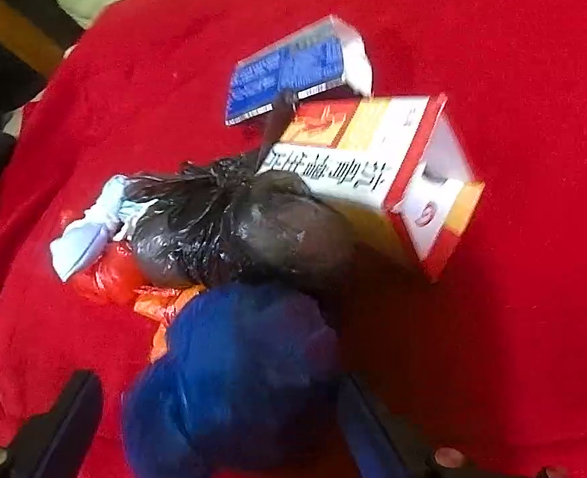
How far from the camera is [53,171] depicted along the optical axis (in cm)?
49.7

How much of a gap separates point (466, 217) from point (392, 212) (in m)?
0.052

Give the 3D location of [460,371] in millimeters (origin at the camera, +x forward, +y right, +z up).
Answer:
(133, 61, -45)

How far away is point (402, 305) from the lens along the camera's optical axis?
15.9cm

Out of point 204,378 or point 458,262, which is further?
point 458,262

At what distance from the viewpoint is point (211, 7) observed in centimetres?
47.9

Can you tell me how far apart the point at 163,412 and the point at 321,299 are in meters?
0.063

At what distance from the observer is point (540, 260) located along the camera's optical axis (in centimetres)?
13.8

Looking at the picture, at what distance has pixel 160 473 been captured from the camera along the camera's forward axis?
0.104 meters

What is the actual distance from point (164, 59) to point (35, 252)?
0.294 m

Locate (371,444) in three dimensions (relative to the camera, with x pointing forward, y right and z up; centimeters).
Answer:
(8.9, 2.0, -4.8)

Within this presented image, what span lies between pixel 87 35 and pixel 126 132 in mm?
237

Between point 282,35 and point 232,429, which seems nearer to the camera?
point 232,429

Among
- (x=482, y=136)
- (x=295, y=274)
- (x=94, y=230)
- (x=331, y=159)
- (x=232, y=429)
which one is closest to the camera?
(x=232, y=429)

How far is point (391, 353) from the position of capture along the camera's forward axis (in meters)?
0.151

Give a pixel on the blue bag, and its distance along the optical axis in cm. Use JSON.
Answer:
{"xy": [236, 388], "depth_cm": 10.3}

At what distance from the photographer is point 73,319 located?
0.959 ft

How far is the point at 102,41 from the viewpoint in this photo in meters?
0.505
